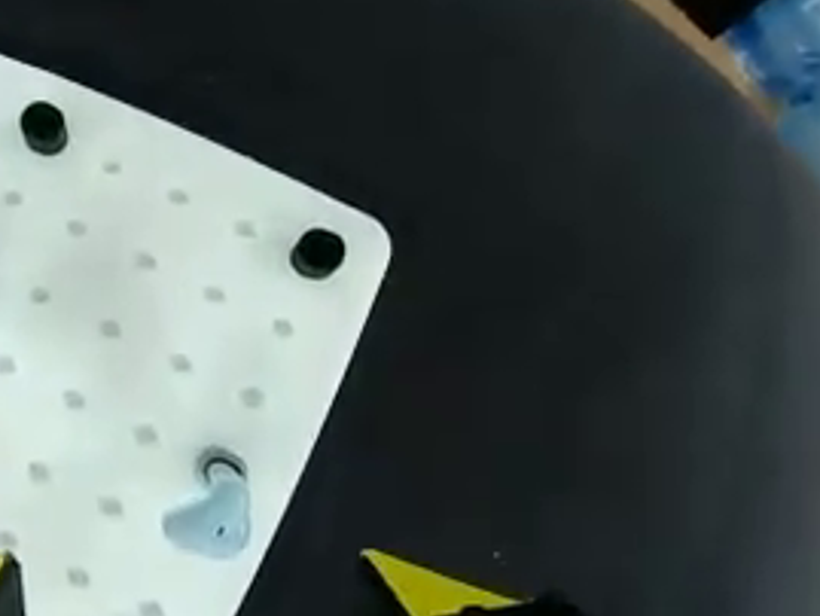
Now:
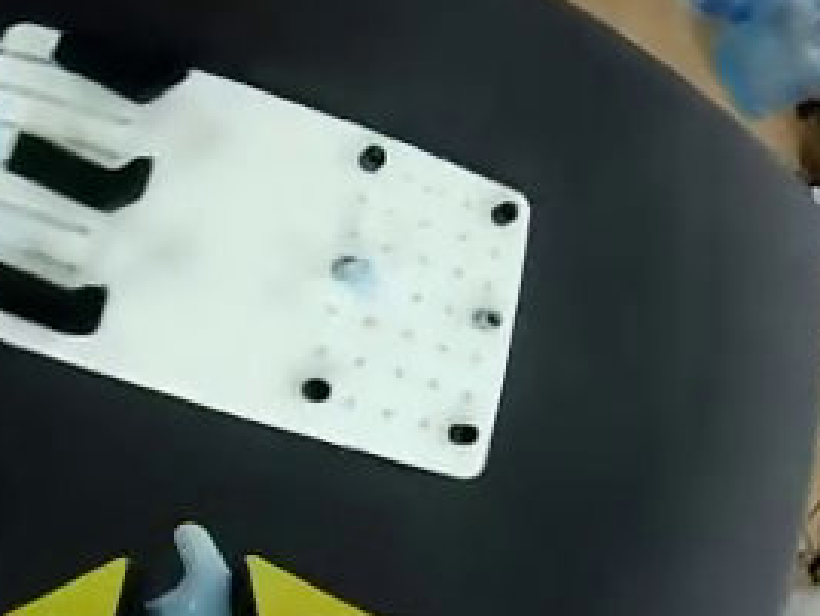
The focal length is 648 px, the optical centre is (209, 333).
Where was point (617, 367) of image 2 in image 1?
[533, 580]
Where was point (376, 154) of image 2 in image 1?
[49, 118]
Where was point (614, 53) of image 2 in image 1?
[623, 26]
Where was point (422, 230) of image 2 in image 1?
[127, 271]
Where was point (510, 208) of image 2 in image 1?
[329, 244]
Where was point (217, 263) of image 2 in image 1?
out of view
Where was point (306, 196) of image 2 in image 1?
out of view
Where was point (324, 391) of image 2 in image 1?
out of view
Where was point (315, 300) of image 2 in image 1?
out of view
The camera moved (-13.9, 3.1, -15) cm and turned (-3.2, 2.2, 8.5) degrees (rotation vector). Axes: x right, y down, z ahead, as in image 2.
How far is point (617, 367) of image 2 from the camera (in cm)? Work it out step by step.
Match in image 1: (533, 580)
Lens distortion: too large to triangulate
Depth by eye ≈ 32.6 cm
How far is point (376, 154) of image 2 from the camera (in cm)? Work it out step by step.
Match in image 1: (49, 118)
Lens distortion: too large to triangulate
Depth by eye ≈ 30.6 cm
